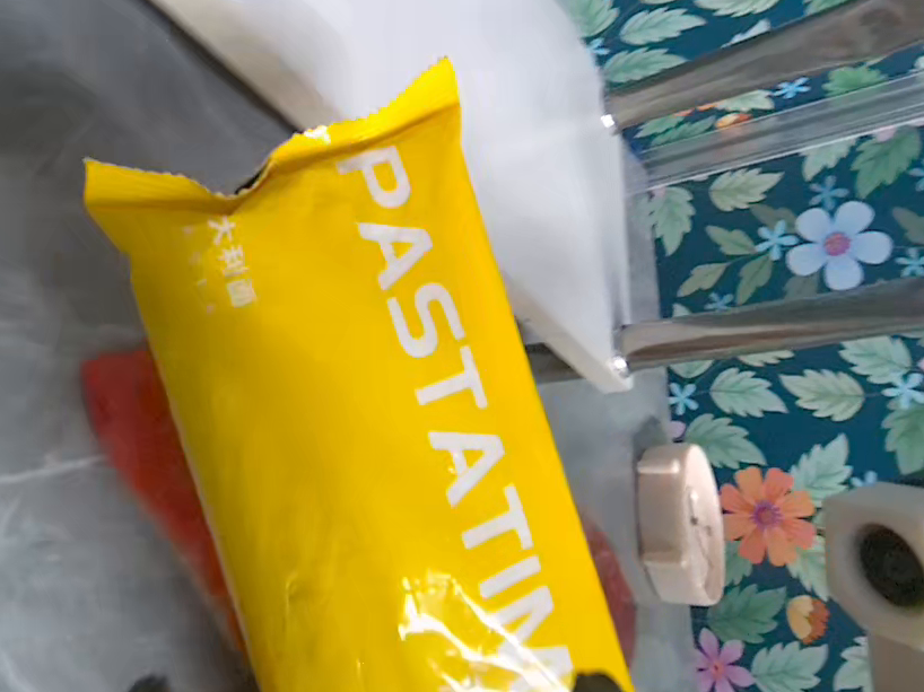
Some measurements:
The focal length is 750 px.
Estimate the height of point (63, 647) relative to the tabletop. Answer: 0 mm
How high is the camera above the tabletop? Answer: 197 mm
